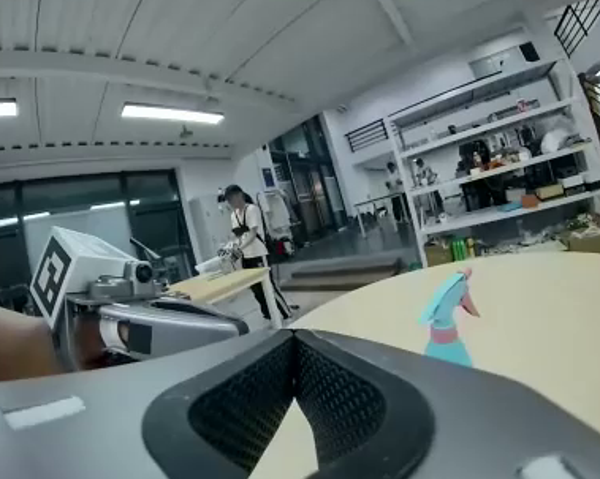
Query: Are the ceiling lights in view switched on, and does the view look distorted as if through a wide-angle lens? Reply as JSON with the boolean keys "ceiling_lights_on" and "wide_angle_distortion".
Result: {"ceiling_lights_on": true, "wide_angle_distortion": true}
Query: Let me know the depth of the bottle at column 447, row 321. Answer in feet. Digits only.
Result: 0.8
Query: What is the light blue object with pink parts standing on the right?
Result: A spray bottle.
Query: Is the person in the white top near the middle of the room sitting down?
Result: No, they're standing.
